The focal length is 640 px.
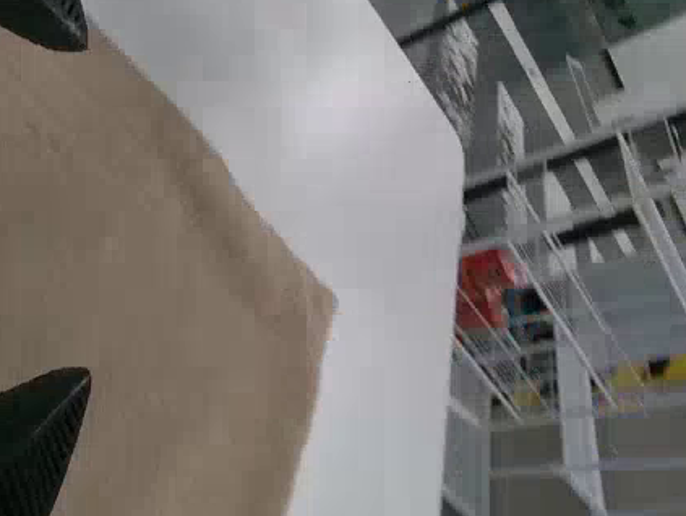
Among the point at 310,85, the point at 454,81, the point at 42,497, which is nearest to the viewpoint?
the point at 42,497

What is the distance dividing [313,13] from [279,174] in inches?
8.46

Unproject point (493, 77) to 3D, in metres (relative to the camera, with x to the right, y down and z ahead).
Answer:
(1.070, -1.288, 4.455)

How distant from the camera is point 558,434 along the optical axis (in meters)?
2.185

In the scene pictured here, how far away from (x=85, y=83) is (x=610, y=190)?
6.216 metres

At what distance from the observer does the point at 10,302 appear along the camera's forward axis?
28.5 centimetres

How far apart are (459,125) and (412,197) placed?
3042mm

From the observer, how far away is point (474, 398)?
7.485ft

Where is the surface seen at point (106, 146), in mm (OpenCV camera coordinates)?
(-133, -63, 355)

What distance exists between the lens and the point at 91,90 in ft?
1.170

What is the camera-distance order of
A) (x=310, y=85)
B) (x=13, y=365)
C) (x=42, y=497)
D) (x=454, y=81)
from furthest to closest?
1. (x=454, y=81)
2. (x=310, y=85)
3. (x=13, y=365)
4. (x=42, y=497)

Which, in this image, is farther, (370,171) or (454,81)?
(454,81)

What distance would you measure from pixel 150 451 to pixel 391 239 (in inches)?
13.02

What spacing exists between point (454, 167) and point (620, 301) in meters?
1.932

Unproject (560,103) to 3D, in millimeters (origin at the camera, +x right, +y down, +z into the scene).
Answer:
(1992, -1425, 5766)

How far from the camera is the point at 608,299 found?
2.519 meters

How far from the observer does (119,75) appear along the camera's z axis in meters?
0.378

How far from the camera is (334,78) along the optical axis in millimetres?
604

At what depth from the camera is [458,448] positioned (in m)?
2.140

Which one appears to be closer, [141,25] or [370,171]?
[141,25]

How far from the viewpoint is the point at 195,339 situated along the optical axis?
0.368 m

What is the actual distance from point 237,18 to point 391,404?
1.084 ft

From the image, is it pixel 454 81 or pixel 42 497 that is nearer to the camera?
pixel 42 497
